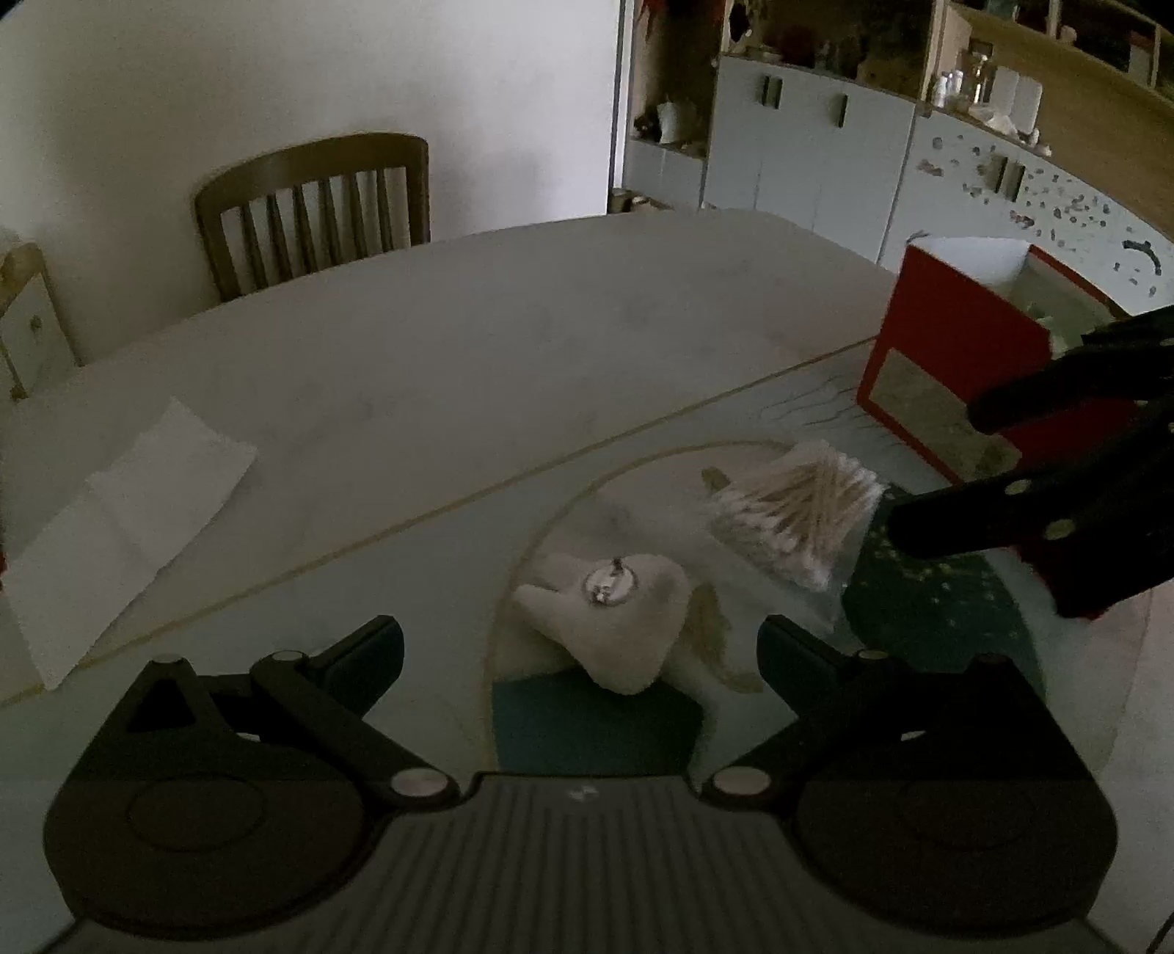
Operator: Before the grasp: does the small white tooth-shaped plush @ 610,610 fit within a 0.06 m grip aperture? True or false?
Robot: True
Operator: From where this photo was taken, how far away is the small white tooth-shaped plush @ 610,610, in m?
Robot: About 0.169 m
